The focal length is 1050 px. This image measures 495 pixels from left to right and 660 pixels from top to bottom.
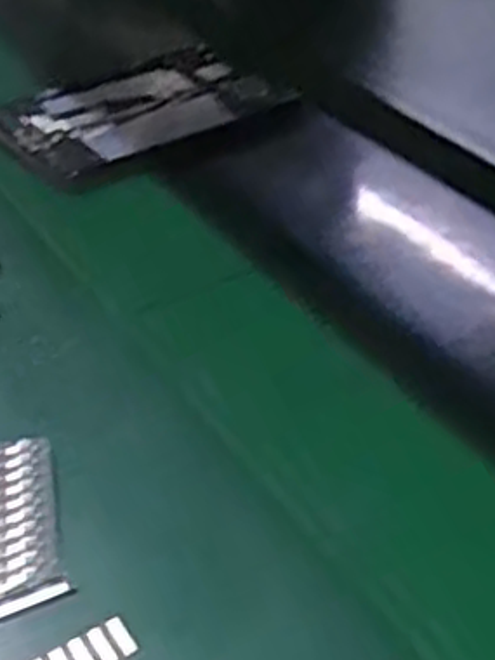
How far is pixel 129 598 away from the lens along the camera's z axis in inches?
19.59

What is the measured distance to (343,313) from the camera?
863 mm

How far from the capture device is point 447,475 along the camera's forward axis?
55.5 cm

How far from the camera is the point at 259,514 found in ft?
1.770

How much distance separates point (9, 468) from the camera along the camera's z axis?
56.6 centimetres

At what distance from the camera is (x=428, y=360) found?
84.4 centimetres

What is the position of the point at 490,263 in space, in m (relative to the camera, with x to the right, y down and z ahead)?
(0.185, -0.051, 0.827)

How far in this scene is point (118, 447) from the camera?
58.0cm

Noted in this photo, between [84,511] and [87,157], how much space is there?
0.388 m

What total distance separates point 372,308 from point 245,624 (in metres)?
0.406

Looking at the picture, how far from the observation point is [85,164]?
0.844 meters

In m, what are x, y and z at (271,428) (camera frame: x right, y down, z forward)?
(0.013, 0.055, 0.588)

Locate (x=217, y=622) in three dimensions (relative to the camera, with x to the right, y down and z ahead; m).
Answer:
(-0.014, 0.137, 0.489)

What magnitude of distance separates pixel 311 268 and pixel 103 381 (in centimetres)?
26.6

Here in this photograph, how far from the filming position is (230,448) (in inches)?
22.64
